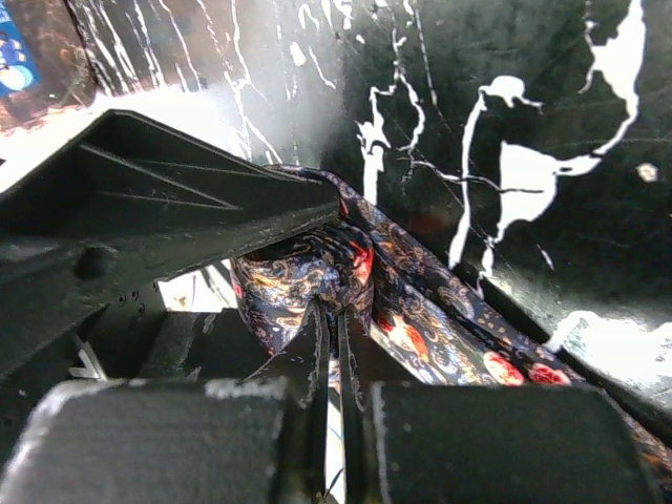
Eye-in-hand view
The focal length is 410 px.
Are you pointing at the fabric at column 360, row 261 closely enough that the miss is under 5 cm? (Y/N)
Y
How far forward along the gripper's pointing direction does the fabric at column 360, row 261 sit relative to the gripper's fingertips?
Roughly 6 mm.
